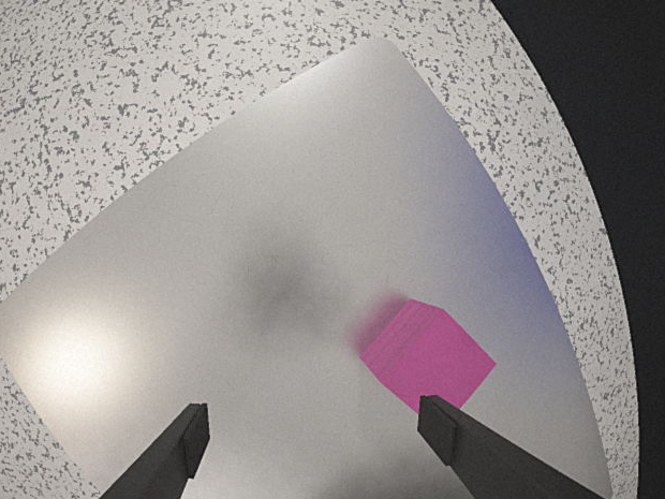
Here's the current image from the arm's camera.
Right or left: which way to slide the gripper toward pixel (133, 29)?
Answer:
Going by the photo, left.
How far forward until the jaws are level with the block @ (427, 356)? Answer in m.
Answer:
Around 0.045 meters to go.
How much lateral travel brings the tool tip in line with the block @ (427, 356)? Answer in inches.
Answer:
For the block @ (427, 356): 2.2 inches right.
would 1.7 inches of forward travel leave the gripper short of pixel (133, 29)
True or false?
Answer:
true
